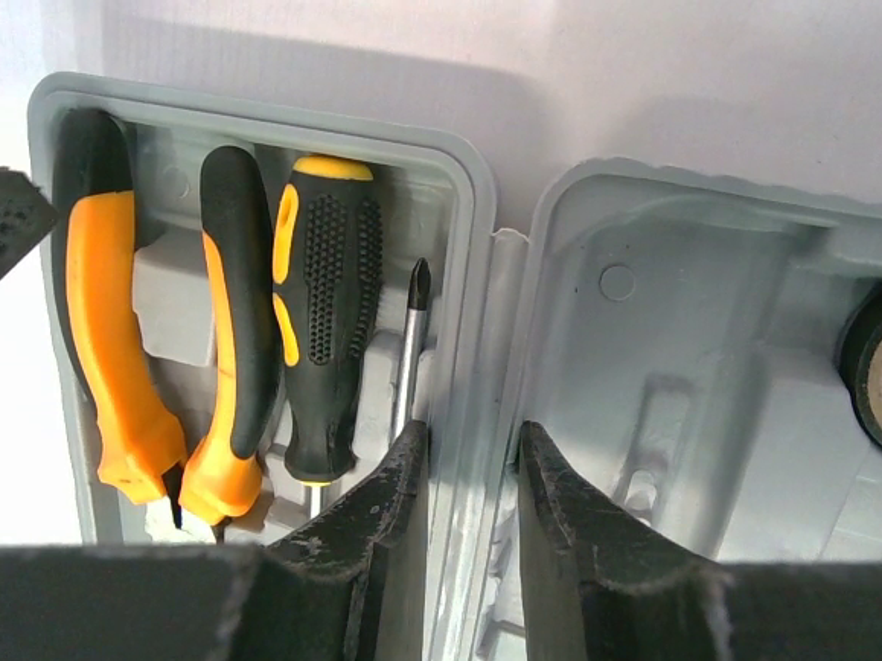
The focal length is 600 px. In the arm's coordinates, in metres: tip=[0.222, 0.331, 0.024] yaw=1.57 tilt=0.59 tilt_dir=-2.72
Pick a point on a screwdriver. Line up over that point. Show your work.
Screwdriver: at (329, 217)
Where the gripper would land: (477, 432)
Error right in the picture ≈ -0.030 m
Error up in the picture ≈ 0.053 m
Picture right, in the arm's axes = (cos(yaw), sin(yaw)) = (cos(1.57), sin(1.57)) = (0.001, 1.000)
Picture up, in the arm's axes = (-sin(yaw), cos(yaw)) = (-1.000, 0.001)
Move = error right · picture right + error up · picture up = -0.030 · (0.001, 1.000) + 0.053 · (-1.000, 0.001) = (-0.053, -0.030) m
New position = tip + move = (0.222, 0.331) + (-0.053, -0.030) = (0.169, 0.301) m
Distance to move = √((-0.053)² + (-0.030)²) = 0.061 m
Lined up already (within 0.02 m)? 0.061 ≥ 0.02, so no
